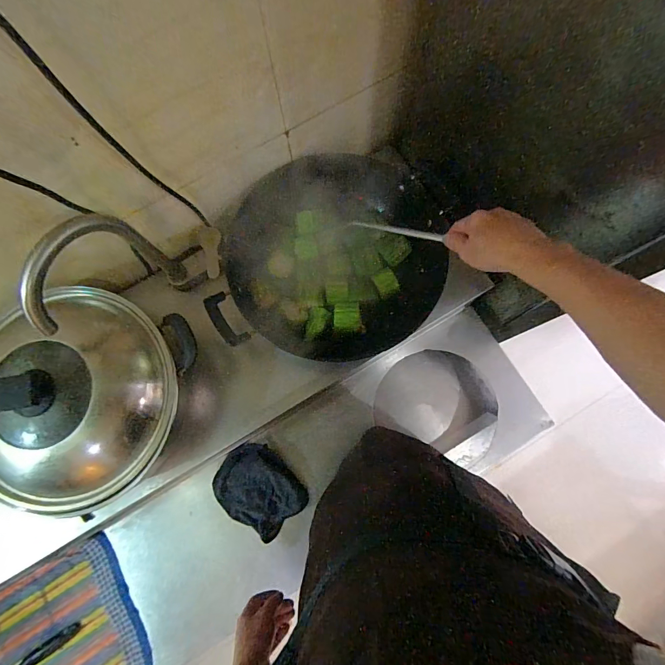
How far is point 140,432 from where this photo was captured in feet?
1.856

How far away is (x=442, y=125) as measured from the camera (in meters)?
0.610

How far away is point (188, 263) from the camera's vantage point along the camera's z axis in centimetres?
69.6

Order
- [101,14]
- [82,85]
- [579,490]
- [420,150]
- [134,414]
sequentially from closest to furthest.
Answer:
[101,14]
[82,85]
[134,414]
[420,150]
[579,490]

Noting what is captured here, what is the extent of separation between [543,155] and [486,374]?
0.457m

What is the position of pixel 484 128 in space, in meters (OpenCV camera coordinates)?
(0.236, -0.317, 0.573)

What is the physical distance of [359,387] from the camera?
0.800 metres

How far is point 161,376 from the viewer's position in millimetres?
579

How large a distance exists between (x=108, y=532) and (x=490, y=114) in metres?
1.014

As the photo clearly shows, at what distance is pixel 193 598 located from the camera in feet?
2.353

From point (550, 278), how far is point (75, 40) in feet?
1.760

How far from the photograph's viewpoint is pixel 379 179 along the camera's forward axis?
0.689m

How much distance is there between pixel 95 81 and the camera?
1.328 feet

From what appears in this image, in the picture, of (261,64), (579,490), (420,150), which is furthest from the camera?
(579,490)

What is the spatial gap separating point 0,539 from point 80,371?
396 mm

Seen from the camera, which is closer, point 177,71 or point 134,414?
point 177,71

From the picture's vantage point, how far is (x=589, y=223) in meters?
0.471

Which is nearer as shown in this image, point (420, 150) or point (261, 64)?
point (261, 64)

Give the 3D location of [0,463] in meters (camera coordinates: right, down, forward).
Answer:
(-0.493, 0.194, 0.546)

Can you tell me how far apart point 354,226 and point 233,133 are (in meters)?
0.262

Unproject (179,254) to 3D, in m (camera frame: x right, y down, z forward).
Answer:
(-0.290, -0.147, 0.695)

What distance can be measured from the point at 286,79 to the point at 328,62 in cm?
7.1

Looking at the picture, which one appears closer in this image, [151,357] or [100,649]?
[151,357]
